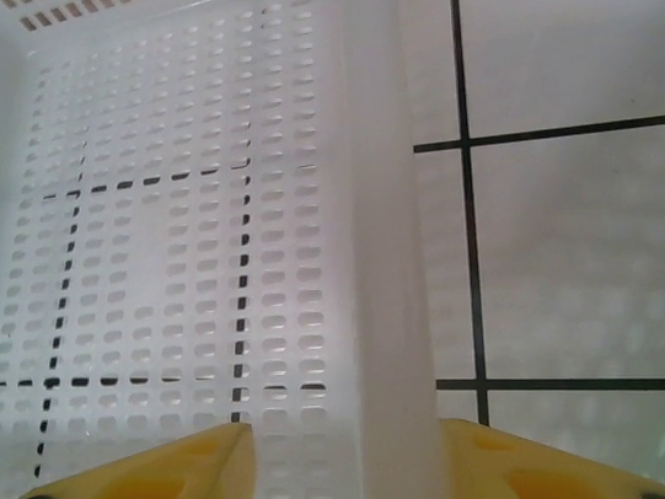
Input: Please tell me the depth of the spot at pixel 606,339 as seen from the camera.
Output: ~0.169m.
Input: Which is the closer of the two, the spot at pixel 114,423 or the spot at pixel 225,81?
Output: The spot at pixel 114,423.
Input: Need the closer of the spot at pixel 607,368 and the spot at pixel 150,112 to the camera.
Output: The spot at pixel 607,368.
